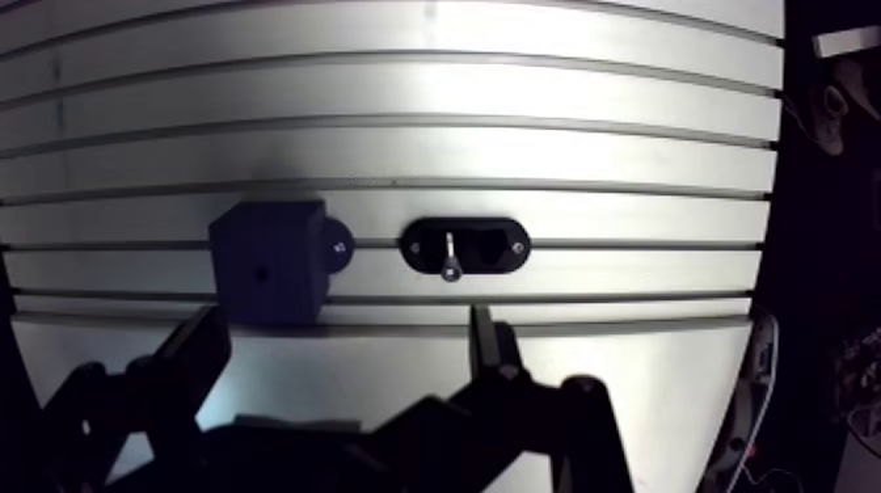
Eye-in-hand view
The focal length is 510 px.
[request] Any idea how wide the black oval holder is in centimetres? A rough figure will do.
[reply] 5 cm
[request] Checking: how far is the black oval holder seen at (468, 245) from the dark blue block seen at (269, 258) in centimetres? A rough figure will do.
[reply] 15 cm
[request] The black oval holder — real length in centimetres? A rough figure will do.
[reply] 11 cm
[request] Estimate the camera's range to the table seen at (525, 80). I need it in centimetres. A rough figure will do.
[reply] 37 cm
